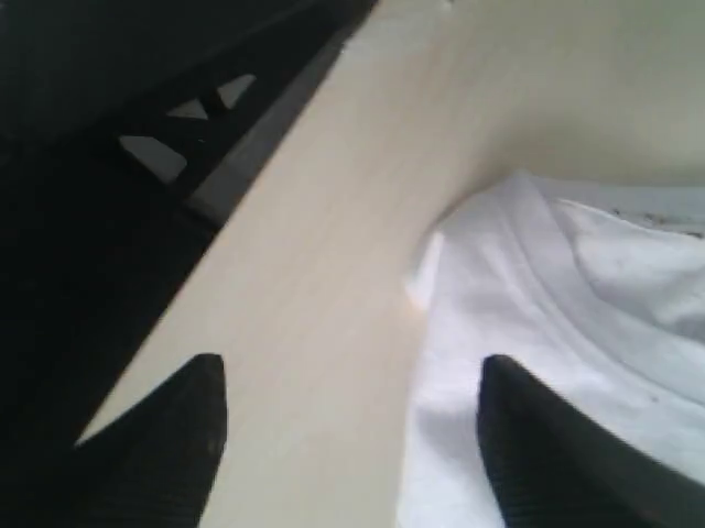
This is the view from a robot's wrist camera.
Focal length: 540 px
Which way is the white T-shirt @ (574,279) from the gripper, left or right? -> The answer is right.
